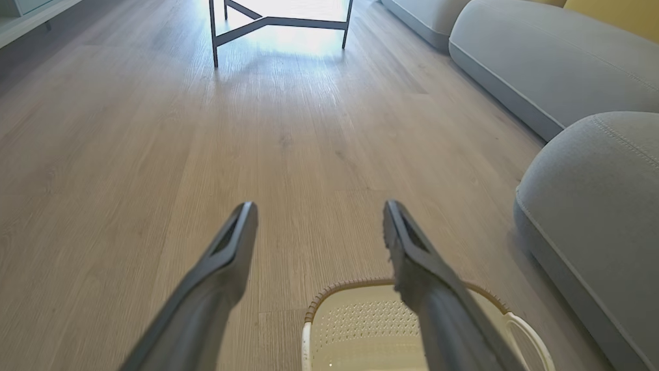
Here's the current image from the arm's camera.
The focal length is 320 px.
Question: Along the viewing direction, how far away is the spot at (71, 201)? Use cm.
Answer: Somewhere near 69.8 cm.

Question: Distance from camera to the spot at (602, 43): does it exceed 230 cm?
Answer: no

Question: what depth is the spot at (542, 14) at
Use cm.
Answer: Looks like 121.2 cm.

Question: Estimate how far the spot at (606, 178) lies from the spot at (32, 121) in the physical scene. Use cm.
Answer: That's roughly 137.5 cm.

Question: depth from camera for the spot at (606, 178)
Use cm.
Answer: Approximately 51.0 cm.

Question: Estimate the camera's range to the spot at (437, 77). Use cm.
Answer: The camera is 149.8 cm from the spot at (437, 77).

